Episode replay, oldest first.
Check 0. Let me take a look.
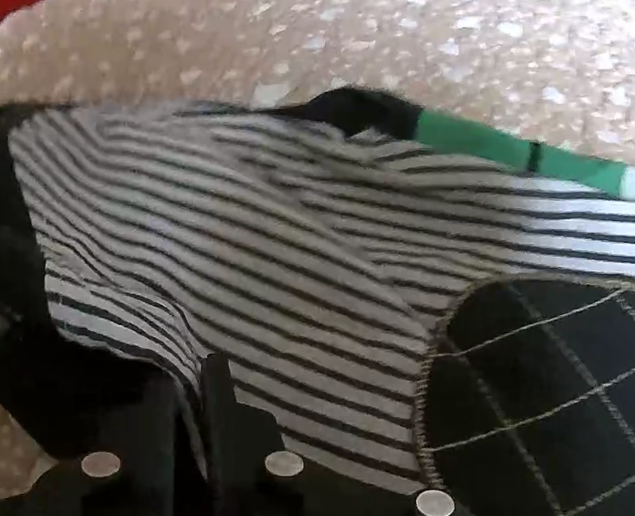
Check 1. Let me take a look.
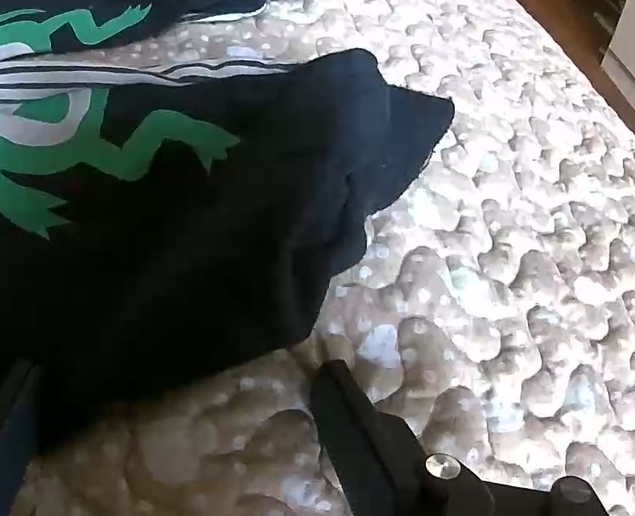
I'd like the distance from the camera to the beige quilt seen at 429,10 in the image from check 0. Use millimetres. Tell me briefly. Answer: Looks like 265 millimeters.
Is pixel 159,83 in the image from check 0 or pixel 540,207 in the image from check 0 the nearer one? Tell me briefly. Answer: Closer: pixel 540,207 in the image from check 0
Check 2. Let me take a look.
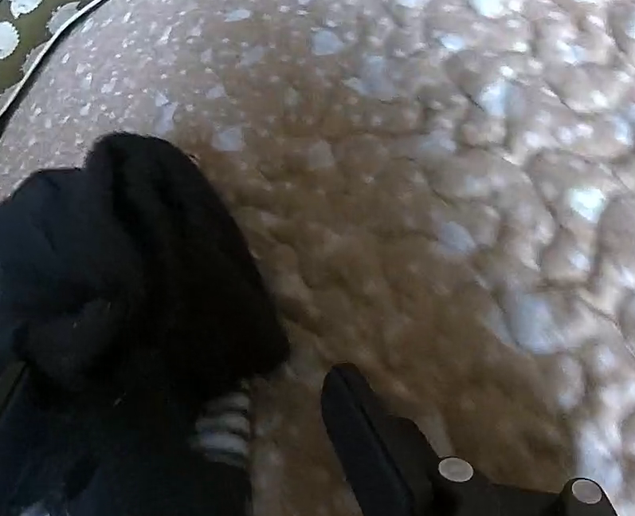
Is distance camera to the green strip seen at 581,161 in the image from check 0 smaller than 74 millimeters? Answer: No
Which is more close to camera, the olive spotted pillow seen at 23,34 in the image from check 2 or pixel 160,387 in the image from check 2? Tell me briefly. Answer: Pixel 160,387 in the image from check 2, by the look of it.
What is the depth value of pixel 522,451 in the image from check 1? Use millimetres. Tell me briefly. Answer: It's 118 millimeters away.
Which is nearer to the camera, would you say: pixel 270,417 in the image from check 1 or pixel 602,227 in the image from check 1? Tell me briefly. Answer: Pixel 270,417 in the image from check 1.
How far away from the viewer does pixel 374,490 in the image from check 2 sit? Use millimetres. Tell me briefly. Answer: Approximately 83 millimeters.
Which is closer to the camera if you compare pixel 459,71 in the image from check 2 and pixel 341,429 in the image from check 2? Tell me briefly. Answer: Pixel 341,429 in the image from check 2 is nearer.
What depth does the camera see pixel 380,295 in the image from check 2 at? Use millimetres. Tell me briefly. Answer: Estimated at 129 millimeters.
